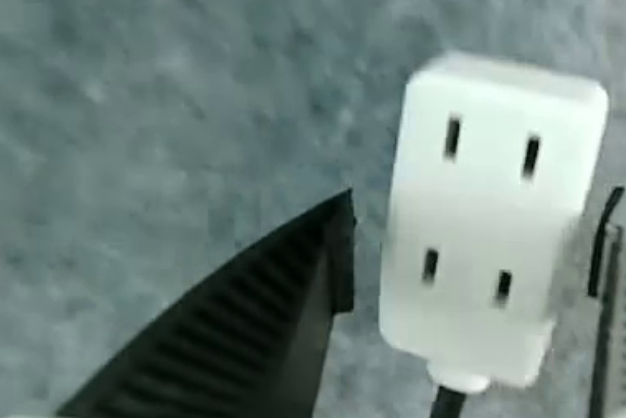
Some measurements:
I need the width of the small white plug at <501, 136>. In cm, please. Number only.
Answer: 2.8
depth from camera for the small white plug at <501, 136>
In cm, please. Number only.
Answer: 11.2
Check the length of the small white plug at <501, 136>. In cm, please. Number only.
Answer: 5.8
